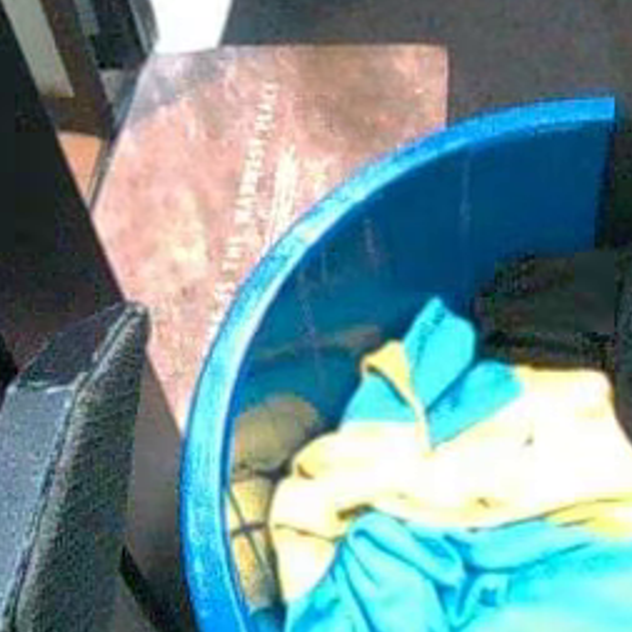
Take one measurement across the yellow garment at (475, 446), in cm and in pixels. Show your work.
Real span ≈ 13.5 cm
Edge pixels: (282, 482), (616, 421)
Apparent span = √((616 - 282)² + (482 - 421)²) = 340 px
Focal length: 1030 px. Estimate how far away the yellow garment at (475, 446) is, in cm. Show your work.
Distance = focal length · real span / apparent span = 1030 · 13.5 / 340 = 40.9 cm
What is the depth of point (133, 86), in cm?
127.0
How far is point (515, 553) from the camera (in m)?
0.389
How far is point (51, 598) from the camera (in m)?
0.077
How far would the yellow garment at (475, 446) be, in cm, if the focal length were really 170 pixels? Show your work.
Distance = focal length · real span / apparent span = 170 · 13.5 / 340 = 6.8 cm
